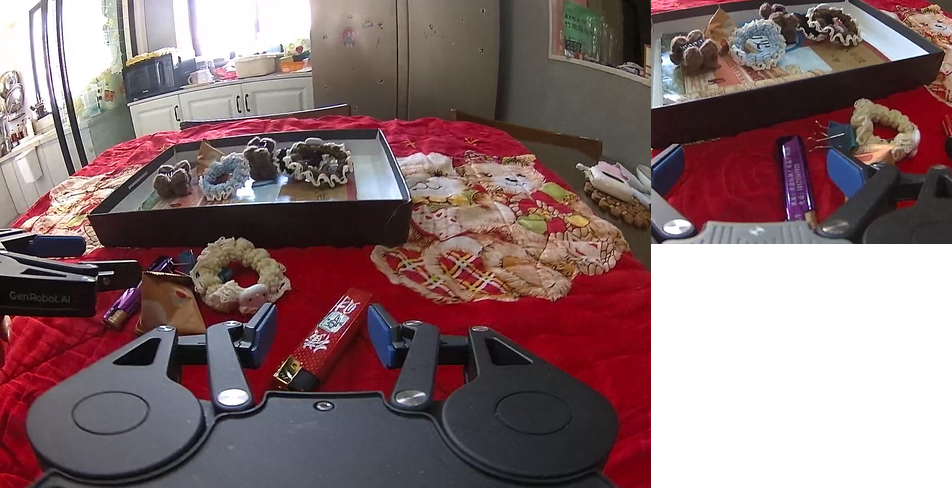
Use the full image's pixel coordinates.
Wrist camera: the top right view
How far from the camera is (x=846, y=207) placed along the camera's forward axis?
76mm

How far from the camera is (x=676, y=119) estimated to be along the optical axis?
18.4 cm

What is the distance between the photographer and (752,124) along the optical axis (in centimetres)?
21.7

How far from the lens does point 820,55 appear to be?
1.028ft

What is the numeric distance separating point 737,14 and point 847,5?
0.18 metres

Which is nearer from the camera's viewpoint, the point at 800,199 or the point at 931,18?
the point at 800,199

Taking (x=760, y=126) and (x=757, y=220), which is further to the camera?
(x=760, y=126)

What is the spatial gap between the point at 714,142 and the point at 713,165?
2.3cm

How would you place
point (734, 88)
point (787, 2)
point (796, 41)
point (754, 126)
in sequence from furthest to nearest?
point (787, 2)
point (796, 41)
point (734, 88)
point (754, 126)

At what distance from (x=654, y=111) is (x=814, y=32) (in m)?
0.22

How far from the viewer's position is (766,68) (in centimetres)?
28.3

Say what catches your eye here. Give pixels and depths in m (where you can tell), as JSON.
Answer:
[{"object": "purple bar", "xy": [795, 173], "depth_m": 0.187}, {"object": "black box", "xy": [768, 107], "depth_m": 0.213}, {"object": "cream scrunchie", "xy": [885, 131]}]

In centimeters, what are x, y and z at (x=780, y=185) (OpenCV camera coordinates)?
(-1.4, 4.4, 18.6)

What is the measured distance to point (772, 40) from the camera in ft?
0.96

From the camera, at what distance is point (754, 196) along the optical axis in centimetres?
17.7

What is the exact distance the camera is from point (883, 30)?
0.36 meters

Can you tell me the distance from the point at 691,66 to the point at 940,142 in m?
0.25

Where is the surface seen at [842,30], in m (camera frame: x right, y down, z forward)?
(0.056, -0.118, 0.340)
